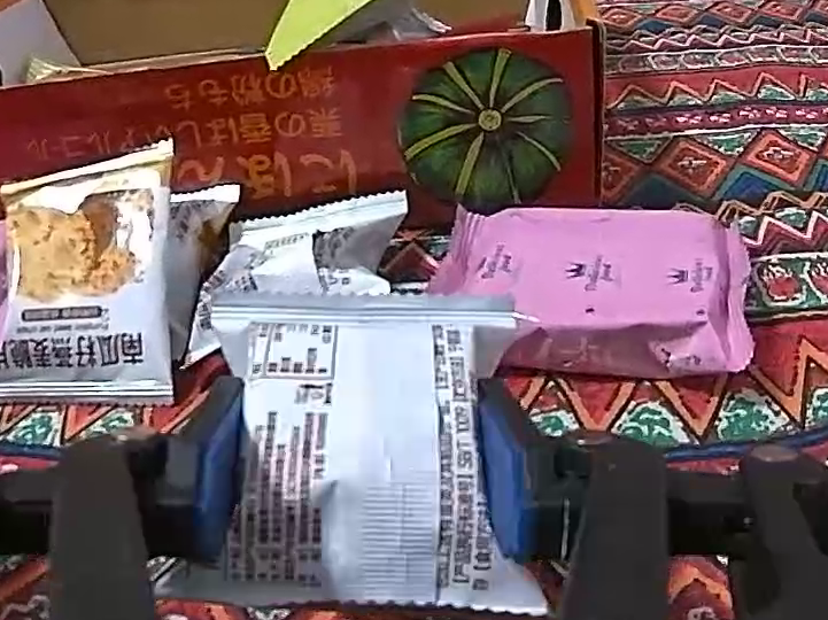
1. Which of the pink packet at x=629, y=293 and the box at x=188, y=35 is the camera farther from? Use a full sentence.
From the camera's viewpoint, the farther of the pink packet at x=629, y=293 and the box at x=188, y=35 is the box.
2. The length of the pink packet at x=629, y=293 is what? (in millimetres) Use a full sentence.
At its longest, the pink packet at x=629, y=293 measures roughly 87 millimetres.
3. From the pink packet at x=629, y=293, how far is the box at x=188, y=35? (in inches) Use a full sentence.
The vector from the pink packet at x=629, y=293 to the box at x=188, y=35 has a length of 14.7 inches.
